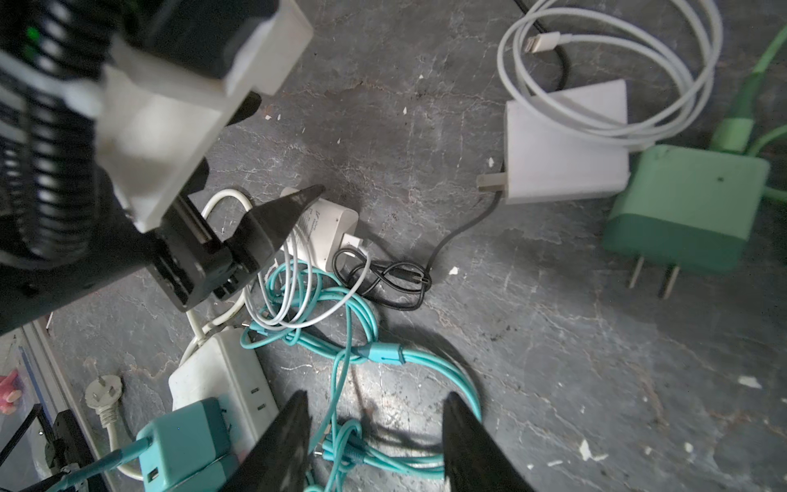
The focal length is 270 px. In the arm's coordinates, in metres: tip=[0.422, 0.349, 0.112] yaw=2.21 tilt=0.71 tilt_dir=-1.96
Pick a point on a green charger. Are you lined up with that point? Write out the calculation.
Green charger: at (681, 208)
Where the gripper would land if it went straight down: (434, 343)
Offset right in the picture ≈ 0.115 m
Offset up in the picture ≈ 0.067 m
Picture right, in the arm's axes = (cos(yaw), sin(yaw)) = (cos(2.21), sin(2.21)) = (-0.597, 0.803)
Picture up, in the arm's axes = (-sin(yaw), cos(yaw)) = (-0.803, -0.597)
Move = offset right × picture right + offset up × picture up = 0.115 × (-0.597, 0.803) + 0.067 × (-0.803, -0.597) = (-0.122, 0.052) m
New position = tip + move = (0.422, 0.349) + (-0.122, 0.052) = (0.300, 0.401) m
Length of the move = √((-0.122)² + 0.052²) = 0.133 m
Lined up (within 0.02 m)? 0.133 ≥ 0.02, so no
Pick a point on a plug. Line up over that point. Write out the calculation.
Plug: at (330, 232)
Where the gripper would land if it went straight down: (434, 343)
Offset right in the picture ≈ -0.068 m
Offset up in the picture ≈ 0.072 m
Picture right, in the arm's axes = (cos(yaw), sin(yaw)) = (cos(2.21), sin(2.21)) = (-0.597, 0.803)
Picture up, in the arm's axes = (-sin(yaw), cos(yaw)) = (-0.803, -0.597)
Move = offset right × picture right + offset up × picture up = -0.068 × (-0.597, 0.803) + 0.072 × (-0.803, -0.597) = (-0.017, -0.098) m
New position = tip + move = (0.422, 0.349) + (-0.017, -0.098) = (0.405, 0.251) m
Length of the move = √((-0.017)² + (-0.098)²) = 0.099 m
Lined up before moving (within 0.02 m)? 0.099 ≥ 0.02, so no
